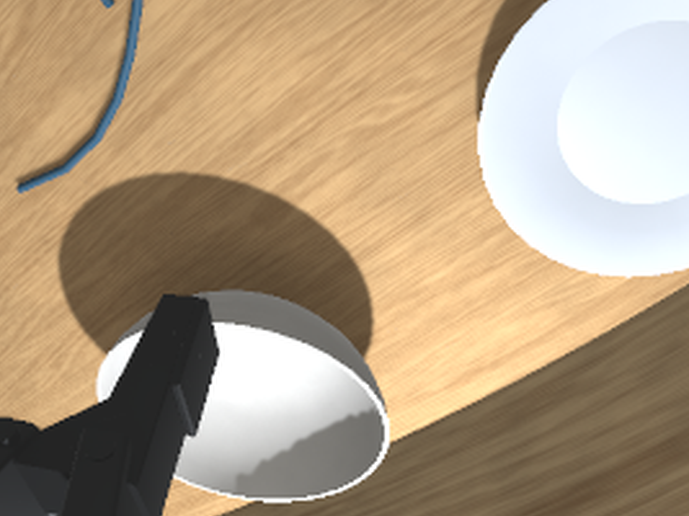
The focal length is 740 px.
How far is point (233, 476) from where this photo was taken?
54.2 centimetres

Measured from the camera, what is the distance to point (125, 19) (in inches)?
14.69

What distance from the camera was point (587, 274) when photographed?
461mm

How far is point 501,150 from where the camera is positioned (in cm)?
38.8

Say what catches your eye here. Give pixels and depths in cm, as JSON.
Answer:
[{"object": "plate", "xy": [656, 112], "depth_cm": 37.7}]

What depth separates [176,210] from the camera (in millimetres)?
454
